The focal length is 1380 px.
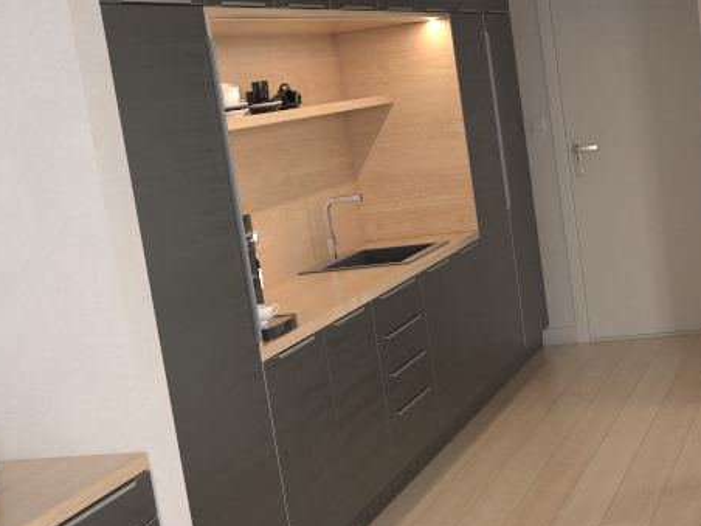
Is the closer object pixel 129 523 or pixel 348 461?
pixel 129 523

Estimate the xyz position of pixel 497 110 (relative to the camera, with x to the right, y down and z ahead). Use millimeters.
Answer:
(769, -796, 7204)

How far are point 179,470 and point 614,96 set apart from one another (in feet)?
14.9

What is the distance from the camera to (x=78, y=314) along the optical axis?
3.62 meters

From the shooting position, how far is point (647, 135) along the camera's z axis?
7548mm

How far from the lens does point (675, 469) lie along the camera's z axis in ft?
17.1

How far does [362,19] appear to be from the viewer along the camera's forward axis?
568 cm

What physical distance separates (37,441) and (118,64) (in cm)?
102

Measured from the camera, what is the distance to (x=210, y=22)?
463 centimetres

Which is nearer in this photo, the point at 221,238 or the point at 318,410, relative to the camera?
the point at 221,238

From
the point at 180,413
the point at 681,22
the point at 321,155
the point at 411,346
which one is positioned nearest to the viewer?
the point at 180,413

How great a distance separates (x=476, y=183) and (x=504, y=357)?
90 cm

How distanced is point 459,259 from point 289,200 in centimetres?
86

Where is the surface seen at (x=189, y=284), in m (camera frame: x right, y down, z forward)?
(-0.45, 0.06, 3.92)

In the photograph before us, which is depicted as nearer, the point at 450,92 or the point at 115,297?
the point at 115,297

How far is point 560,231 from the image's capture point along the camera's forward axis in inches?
308

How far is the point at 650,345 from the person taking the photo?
24.6ft

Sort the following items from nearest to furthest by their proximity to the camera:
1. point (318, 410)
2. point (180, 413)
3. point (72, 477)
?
1. point (72, 477)
2. point (180, 413)
3. point (318, 410)

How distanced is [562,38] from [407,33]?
1.33m

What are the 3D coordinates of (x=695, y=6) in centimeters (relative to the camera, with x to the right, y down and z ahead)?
(186, -138, 735)

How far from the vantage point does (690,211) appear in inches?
297

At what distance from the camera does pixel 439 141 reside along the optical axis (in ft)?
22.0

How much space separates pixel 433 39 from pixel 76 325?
135 inches
